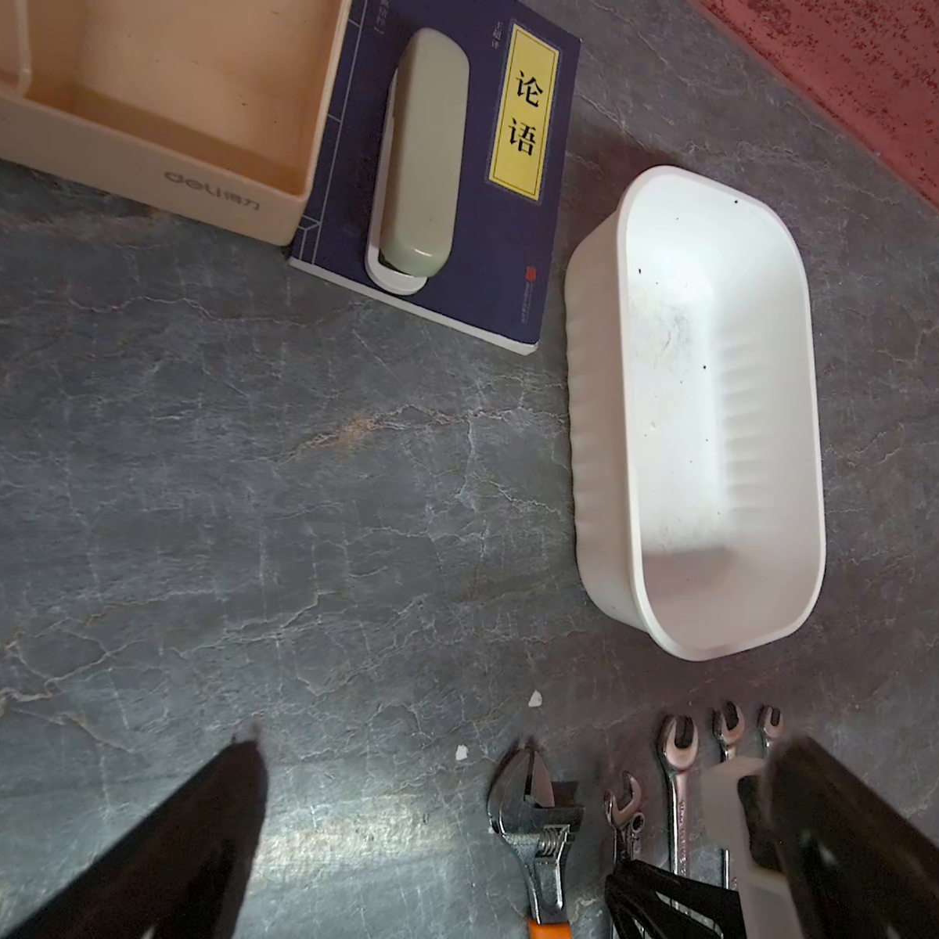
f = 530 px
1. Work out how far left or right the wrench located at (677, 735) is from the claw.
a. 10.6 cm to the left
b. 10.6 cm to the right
b
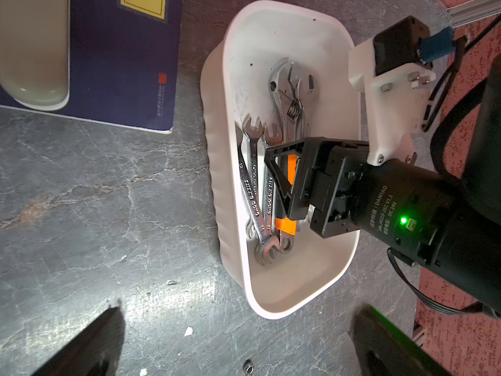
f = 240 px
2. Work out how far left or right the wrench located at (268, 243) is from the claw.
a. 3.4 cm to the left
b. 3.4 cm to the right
b
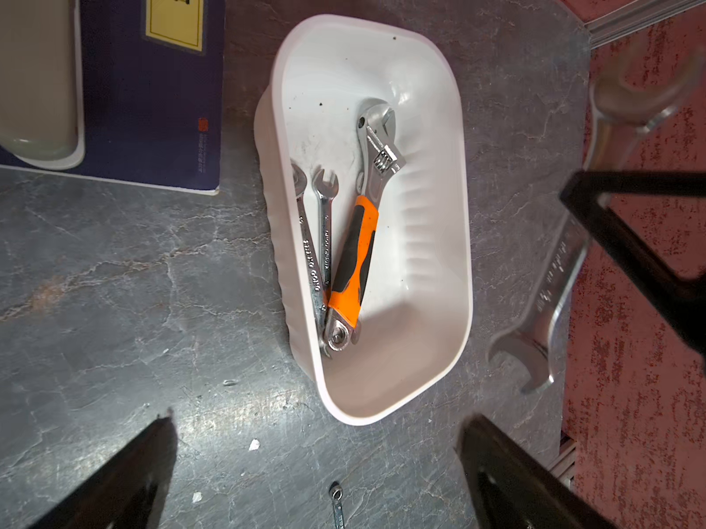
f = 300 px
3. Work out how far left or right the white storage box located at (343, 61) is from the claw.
1.8 cm to the right
